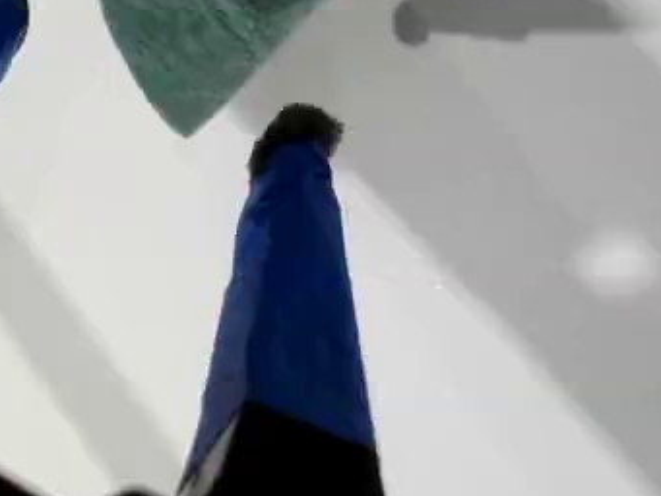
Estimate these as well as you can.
### Distance from camera to point column 12, row 413: does it exceed 170mm?
Yes

### Distance from camera to point column 177, row 322: does it exceed 100mm?
Yes

### Distance from camera to point column 413, row 392: does it exceed 100mm?
Yes

### Distance from camera to point column 0, row 411: does it exceed 600mm?
No

### Distance from camera to point column 177, row 223: does it exceed 300mm?
No

### Distance from camera to point column 157, row 210: does it exceed 87mm?
Yes

